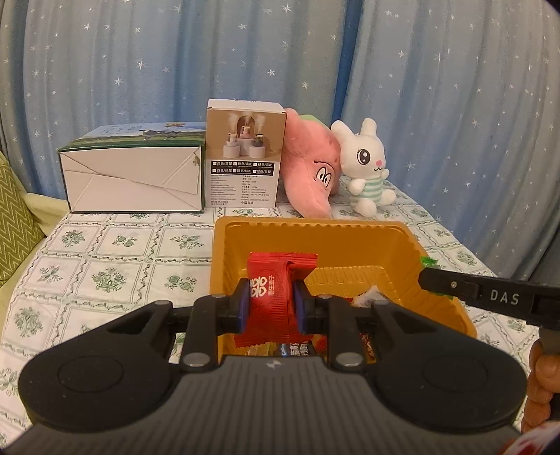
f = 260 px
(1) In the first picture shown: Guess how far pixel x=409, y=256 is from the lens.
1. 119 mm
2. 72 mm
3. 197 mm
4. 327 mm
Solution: 4
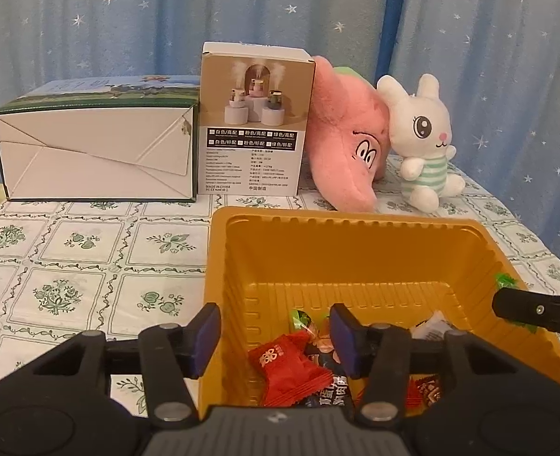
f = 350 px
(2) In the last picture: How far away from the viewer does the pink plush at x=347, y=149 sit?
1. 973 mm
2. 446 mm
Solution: 2
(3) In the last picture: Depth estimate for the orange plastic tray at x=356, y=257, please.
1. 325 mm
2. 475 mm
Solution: 1
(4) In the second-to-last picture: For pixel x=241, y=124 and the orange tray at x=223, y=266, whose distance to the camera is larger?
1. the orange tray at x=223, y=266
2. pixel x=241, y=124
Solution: 2
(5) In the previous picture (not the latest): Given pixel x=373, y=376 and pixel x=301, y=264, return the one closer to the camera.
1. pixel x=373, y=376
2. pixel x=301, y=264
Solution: 1
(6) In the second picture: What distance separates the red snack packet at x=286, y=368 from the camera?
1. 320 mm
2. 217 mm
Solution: 2
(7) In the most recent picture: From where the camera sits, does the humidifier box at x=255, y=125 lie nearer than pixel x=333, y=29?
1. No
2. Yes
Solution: 2
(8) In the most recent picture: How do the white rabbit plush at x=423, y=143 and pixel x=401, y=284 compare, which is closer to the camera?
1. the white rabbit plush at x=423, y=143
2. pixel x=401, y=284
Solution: 2
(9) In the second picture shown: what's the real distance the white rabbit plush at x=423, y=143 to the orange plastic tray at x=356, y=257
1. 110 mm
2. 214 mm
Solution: 2
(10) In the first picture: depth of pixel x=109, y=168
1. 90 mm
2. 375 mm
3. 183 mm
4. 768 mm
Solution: 2
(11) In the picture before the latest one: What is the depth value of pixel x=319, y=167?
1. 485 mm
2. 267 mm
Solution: 1
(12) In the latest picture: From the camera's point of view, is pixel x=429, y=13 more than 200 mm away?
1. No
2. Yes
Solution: 2
